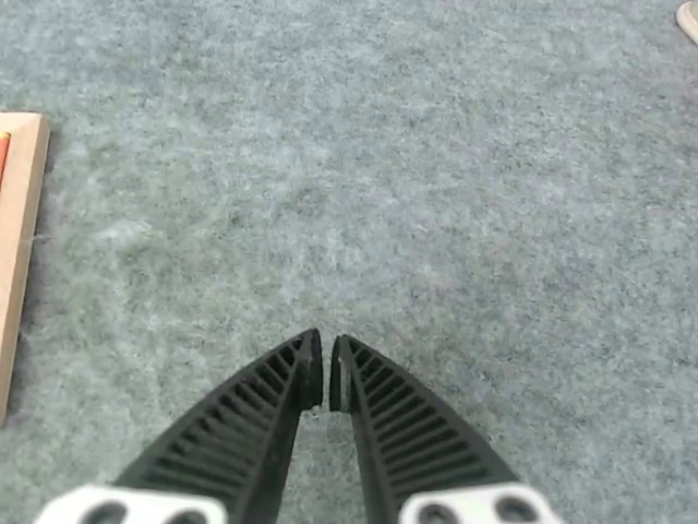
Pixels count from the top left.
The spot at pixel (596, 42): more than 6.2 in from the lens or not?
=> Yes
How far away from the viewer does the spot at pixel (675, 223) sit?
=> 21.7 cm
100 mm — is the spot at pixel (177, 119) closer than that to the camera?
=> No
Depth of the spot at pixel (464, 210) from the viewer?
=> 20.8 cm
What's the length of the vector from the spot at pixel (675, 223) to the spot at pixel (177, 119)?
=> 21.9 cm
